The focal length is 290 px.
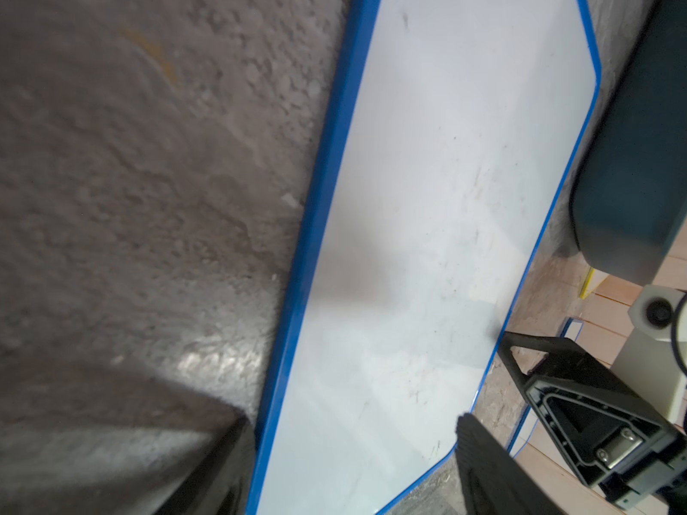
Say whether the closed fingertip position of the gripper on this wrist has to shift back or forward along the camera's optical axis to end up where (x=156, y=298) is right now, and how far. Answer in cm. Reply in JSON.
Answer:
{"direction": "back", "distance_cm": 2.6}

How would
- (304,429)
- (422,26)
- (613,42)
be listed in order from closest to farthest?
1. (422,26)
2. (304,429)
3. (613,42)

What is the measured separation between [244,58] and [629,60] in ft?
1.094

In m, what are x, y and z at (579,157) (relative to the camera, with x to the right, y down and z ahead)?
(0.195, -0.077, 0.230)

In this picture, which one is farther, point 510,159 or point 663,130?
point 663,130

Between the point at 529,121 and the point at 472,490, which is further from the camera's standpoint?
the point at 529,121

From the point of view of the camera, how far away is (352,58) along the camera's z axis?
2.96 inches

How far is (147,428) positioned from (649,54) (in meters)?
0.380

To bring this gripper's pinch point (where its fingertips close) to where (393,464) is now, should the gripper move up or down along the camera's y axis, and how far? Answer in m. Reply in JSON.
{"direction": "down", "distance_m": 0.067}

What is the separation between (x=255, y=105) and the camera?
0.067 metres

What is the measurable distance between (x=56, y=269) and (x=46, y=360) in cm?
1.8

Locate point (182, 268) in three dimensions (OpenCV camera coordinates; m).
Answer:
(-0.037, 0.003, 0.069)

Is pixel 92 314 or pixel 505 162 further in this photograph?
pixel 505 162

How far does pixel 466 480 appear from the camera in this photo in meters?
0.082

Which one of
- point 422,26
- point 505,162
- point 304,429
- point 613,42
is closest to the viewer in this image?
point 422,26

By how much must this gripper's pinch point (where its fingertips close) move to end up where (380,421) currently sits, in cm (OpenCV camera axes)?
(1.4, 2.7, 5.2)

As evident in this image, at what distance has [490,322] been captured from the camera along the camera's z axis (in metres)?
0.210

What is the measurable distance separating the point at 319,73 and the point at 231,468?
3.83 inches

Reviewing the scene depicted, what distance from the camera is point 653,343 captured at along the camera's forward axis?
192mm

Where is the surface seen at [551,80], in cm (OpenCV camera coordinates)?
(10.8, -8.6, 14.6)

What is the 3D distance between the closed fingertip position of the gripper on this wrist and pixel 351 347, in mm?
28

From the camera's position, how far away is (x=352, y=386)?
0.401 ft

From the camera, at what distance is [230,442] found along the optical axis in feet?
0.263

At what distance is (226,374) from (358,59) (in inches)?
3.51

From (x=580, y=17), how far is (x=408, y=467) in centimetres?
26.6

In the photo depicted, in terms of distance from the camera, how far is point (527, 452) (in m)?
0.696

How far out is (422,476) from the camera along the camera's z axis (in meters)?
0.220
